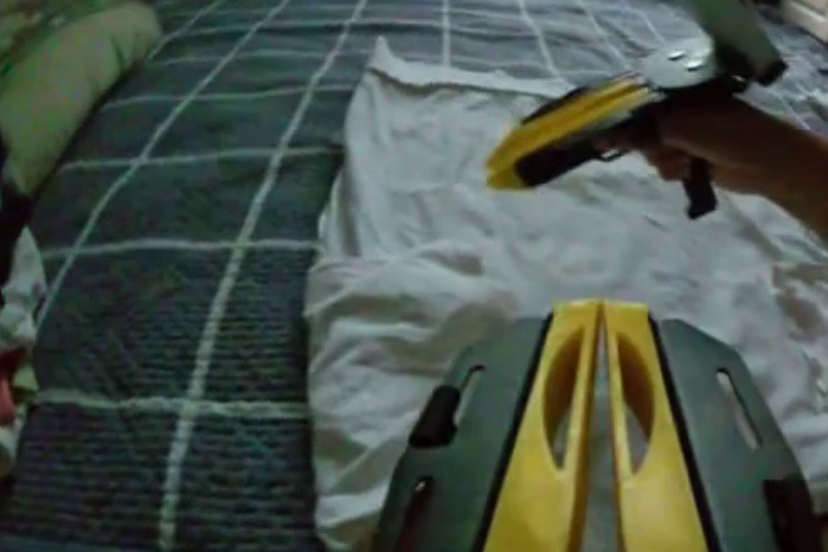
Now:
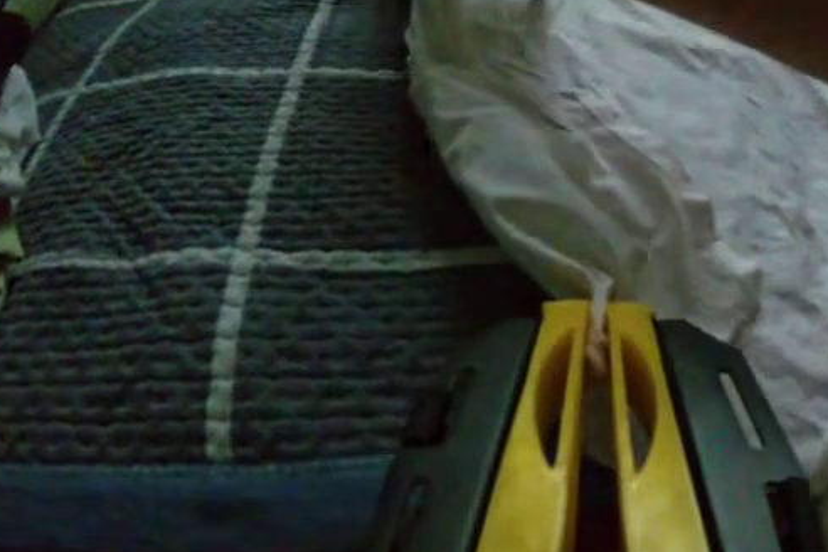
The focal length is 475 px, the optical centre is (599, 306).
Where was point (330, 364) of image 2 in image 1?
[243, 489]
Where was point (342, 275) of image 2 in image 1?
[257, 421]
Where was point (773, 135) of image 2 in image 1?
[671, 253]
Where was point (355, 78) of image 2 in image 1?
[285, 249]
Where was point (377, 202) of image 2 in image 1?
[288, 362]
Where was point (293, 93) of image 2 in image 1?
[235, 265]
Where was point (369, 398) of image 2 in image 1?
[266, 514]
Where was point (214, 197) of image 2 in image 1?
[173, 357]
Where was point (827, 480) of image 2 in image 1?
out of view
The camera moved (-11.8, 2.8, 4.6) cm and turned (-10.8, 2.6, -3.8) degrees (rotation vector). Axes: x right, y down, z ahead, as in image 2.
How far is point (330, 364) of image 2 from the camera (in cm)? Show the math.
Same point in image 1: (243, 489)
Lens distortion: too large to triangulate
Estimated depth ≈ 19.4 cm
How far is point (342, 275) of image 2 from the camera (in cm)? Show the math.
Same point in image 1: (257, 421)
Lens distortion: too large to triangulate
Estimated depth ≈ 21.9 cm
